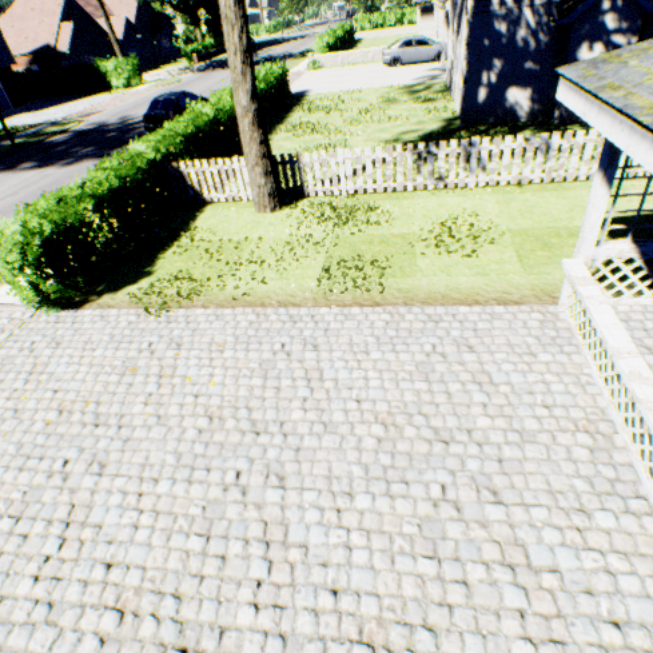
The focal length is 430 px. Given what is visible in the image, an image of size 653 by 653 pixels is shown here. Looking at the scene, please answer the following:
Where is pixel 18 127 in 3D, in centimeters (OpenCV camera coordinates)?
(-2082, -1345, 2896)

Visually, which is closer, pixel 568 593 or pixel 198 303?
pixel 568 593

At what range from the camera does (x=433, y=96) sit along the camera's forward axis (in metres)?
21.4

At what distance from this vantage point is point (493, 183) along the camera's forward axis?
1149 centimetres

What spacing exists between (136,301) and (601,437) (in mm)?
8535

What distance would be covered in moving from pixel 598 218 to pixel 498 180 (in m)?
6.26

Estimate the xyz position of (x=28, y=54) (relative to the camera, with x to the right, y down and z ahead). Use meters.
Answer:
(-28.82, -26.39, 41.55)

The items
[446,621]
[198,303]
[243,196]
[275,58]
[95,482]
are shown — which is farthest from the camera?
[275,58]

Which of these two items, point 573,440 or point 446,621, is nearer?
point 446,621

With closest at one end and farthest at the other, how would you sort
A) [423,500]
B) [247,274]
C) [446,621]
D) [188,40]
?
[446,621]
[423,500]
[247,274]
[188,40]

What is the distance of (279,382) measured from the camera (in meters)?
6.61

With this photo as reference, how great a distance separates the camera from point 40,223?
850cm

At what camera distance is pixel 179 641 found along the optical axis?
13.2 ft

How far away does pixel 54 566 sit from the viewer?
473 centimetres

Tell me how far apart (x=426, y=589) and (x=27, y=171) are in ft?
74.5

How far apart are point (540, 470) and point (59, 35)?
181ft

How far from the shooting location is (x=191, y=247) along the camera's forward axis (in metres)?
10.8

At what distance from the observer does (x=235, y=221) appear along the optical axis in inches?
467

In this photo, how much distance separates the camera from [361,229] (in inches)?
415

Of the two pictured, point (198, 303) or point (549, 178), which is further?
point (549, 178)

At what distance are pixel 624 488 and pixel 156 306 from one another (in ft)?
26.8

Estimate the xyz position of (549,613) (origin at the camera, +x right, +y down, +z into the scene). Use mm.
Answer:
(2019, 2596, 3850)

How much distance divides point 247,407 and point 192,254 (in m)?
5.60
